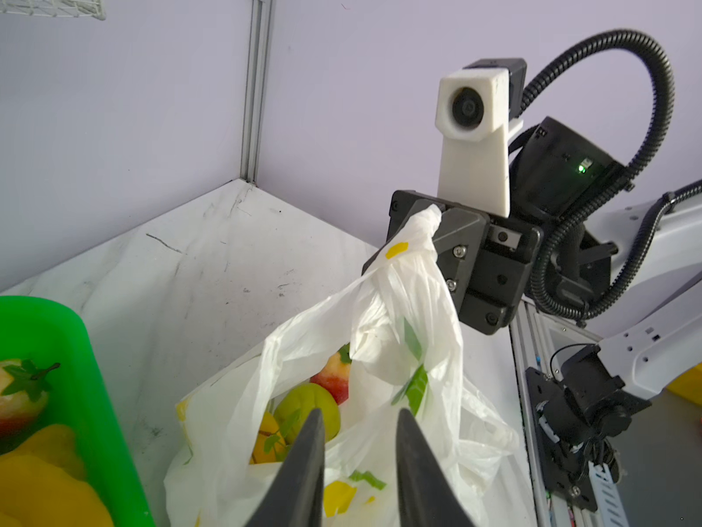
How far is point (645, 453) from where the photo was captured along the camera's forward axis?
1.578ft

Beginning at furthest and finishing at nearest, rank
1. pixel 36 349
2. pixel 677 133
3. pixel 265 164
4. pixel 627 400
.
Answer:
pixel 265 164
pixel 677 133
pixel 627 400
pixel 36 349

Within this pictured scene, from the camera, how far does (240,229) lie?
598 mm

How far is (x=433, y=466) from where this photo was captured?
0.229 feet

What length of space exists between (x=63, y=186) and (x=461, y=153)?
20.17 inches

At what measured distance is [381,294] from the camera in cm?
13.0

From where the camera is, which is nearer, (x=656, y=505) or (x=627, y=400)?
(x=627, y=400)

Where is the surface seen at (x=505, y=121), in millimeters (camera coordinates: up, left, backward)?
(74, -87, -161)

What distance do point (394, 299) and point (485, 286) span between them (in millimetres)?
92

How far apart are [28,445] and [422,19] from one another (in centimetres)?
71.5

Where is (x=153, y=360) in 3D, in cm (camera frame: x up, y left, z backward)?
(-11.0, 23.8, -37.2)

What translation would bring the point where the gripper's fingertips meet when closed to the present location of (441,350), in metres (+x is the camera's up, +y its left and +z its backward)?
(0.018, -0.032, -0.019)

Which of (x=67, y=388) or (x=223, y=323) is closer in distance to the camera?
(x=67, y=388)

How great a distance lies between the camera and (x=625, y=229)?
228 mm

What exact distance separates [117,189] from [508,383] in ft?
2.359

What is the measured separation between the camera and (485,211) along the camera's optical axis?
199 mm

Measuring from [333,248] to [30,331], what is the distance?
0.453m

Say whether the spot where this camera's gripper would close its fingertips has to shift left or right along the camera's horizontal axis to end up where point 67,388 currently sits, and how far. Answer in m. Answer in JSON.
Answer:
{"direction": "left", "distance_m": 0.250}

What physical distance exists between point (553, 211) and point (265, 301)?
41.0cm

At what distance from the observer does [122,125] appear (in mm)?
453

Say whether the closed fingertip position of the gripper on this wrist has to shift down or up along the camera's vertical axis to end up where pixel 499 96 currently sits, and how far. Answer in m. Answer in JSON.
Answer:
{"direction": "up", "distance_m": 0.131}

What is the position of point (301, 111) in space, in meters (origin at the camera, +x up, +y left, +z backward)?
(0.320, 0.110, -0.671)

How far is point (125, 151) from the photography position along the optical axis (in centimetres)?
47.2

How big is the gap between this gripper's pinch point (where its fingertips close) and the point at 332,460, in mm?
40

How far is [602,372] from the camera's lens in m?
0.376

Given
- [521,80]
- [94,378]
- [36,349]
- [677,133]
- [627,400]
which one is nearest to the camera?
[521,80]

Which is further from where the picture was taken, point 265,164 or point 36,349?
point 265,164
